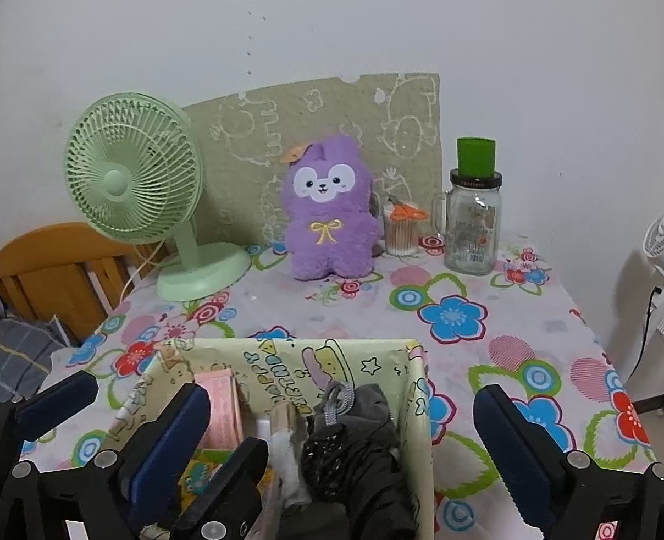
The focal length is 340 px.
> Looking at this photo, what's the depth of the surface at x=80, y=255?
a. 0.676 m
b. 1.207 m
a. 0.676 m
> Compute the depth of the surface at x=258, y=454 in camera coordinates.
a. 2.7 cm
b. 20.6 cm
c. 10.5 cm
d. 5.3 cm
c. 10.5 cm
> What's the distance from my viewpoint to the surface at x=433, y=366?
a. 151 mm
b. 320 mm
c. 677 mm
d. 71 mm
b. 320 mm
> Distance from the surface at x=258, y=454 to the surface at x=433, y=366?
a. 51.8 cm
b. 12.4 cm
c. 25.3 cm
c. 25.3 cm
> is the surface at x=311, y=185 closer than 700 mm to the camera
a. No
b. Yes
b. Yes
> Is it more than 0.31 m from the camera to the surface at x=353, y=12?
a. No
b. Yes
b. Yes
